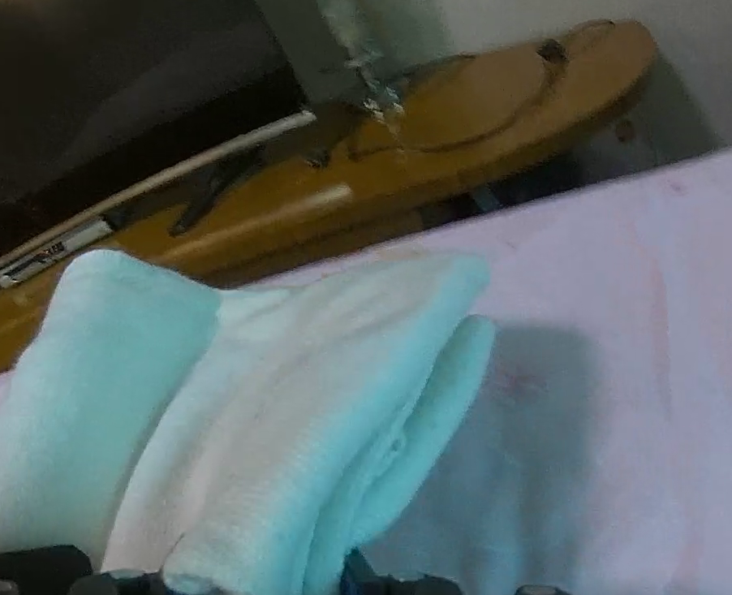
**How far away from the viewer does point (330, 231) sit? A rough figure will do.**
27 inches, roughly.

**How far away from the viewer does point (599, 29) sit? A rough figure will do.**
34 inches, roughly.

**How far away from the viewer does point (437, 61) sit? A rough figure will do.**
38 inches, roughly.

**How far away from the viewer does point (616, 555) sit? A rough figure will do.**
7 inches, roughly.

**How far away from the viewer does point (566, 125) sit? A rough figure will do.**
25 inches, roughly.

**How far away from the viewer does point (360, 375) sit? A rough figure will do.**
6 inches, roughly.

